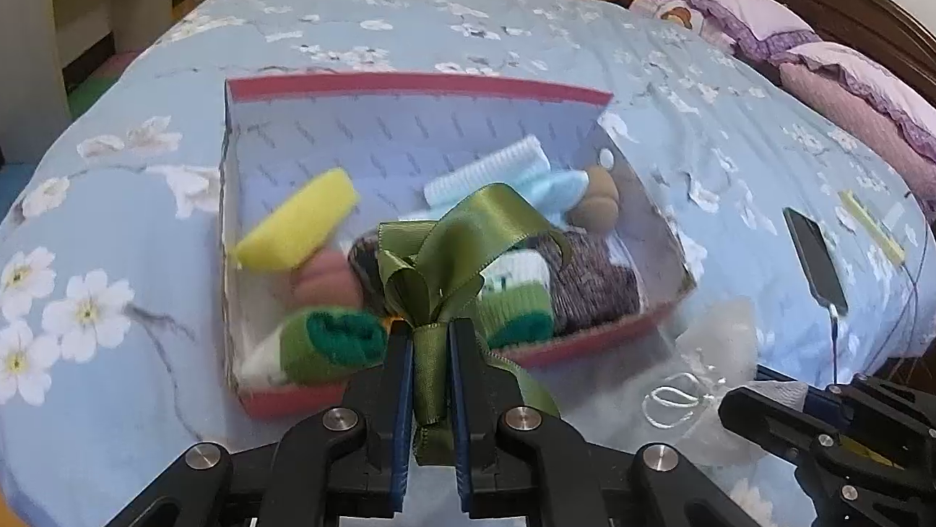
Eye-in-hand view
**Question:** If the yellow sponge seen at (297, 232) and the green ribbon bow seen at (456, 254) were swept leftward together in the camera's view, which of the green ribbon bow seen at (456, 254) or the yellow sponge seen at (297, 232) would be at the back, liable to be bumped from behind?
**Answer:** the green ribbon bow

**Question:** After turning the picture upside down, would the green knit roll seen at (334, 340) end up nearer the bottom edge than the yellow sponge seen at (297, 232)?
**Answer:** no

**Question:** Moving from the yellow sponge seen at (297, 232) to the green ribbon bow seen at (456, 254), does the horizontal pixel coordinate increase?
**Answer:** yes

